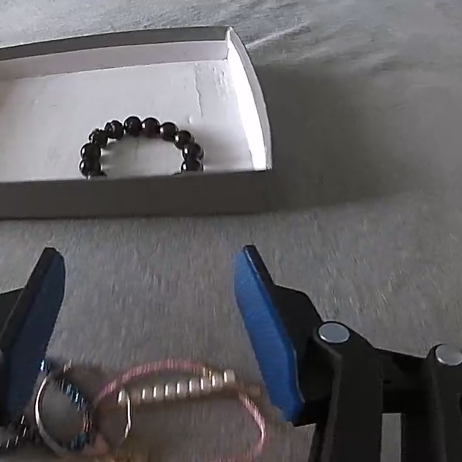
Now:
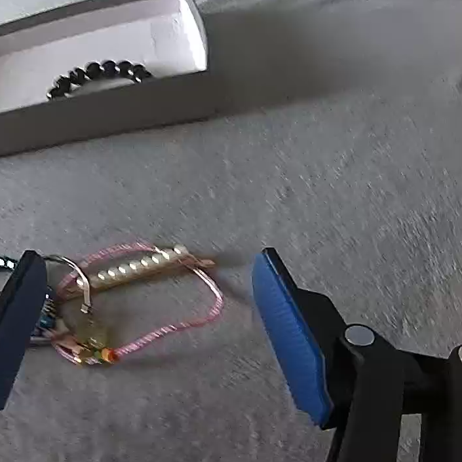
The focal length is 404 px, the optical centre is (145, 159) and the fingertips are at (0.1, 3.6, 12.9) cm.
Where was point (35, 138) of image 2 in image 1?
[66, 208]
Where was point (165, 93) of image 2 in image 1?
[218, 186]
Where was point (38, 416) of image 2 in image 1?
out of view
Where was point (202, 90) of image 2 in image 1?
[261, 189]
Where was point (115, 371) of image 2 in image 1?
out of view
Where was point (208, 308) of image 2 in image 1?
[252, 440]
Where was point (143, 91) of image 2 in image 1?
[194, 183]
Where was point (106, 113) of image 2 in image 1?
[150, 197]
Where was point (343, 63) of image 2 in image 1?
[396, 159]
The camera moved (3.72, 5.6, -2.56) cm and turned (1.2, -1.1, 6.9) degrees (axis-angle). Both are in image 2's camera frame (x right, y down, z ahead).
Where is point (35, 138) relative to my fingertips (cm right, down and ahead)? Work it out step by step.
In image 1: (66, 208)
Lens distortion: small
With the camera's turn undone = (66, 208) rotated by (-1.2, 1.1, -6.9) degrees = (81, 225)
Disparity in y = 225 - 138 = 87 px
Pixels from centre = 225 - 159 = 66 px
Depth = (focal length · move down - pixels from centre · move ahead) / disparity = (404 · 5.6 - 66 · (-2.56)) / 87 = (2262.4 - (-168.96)) / 87 = 2431.36 / 87 = 27.9 cm
Right of the camera ≈ -7.8 cm
Down from the camera ≈ -1.5 cm
Offset = (right, down, depth) - fingertips = (-7.8, -1.5, 27.9) - (0.1, 3.6, 12.9) = (-7.9, -5.1, 15.0) cm
Between the fingers? no
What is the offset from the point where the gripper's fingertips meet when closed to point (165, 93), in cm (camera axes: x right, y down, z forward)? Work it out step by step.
In image 1: (218, 186)
Lens distortion: small
With the camera's turn undone = (218, 186) rotated by (-1.2, 1.1, -6.9) degrees = (229, 185)
Disparity in y = 185 - 93 = 92 px
Pixels from centre = 185 - 159 = 26 px
Depth = (focal length · move down - pixels from centre · move ahead) / disparity = (404 · 5.6 - 26 · (-2.56)) / 92 = (2262.4 - (-66.56)) / 92 = 2328.96 / 92 = 25.3 cm
Right of the camera = (x - centre x) · depth / focal length = (165 - 145) · 25.3 / 404 = 1.3 cm
Down from the camera = (y - centre y) · depth / focal length = (93 - 159) · 25.3 / 404 = -4.1 cm
Offset = (right, down, depth) - fingertips = (1.3, -4.1, 25.3) - (0.1, 3.6, 12.9) = (1.2, -7.7, 12.4) cm
Between the fingers? no
